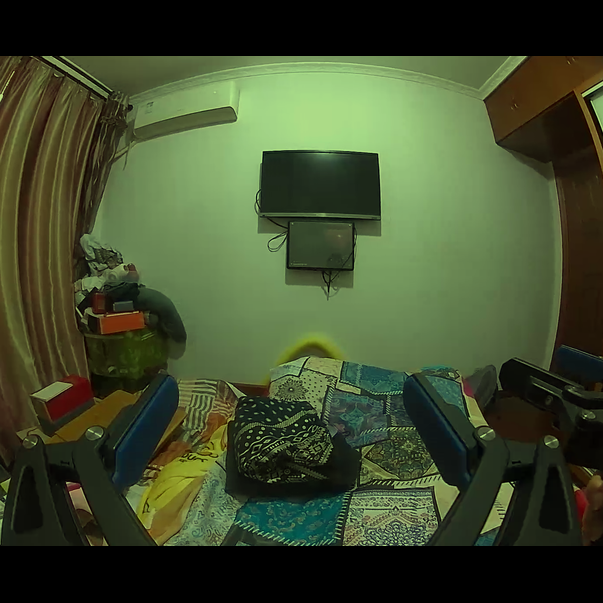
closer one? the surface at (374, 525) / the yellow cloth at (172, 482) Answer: surface at (374, 525)
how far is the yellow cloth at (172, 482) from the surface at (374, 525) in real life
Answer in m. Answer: 0.38
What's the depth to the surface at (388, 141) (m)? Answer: 1.48
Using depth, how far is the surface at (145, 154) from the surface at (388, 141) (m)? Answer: 1.73
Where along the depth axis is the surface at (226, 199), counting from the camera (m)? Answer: 1.57
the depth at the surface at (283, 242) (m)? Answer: 1.59
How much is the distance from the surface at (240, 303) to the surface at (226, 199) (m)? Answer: 0.67
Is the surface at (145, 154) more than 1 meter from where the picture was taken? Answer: Yes
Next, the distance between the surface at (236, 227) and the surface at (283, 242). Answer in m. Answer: 0.31
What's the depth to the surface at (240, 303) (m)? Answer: 1.64
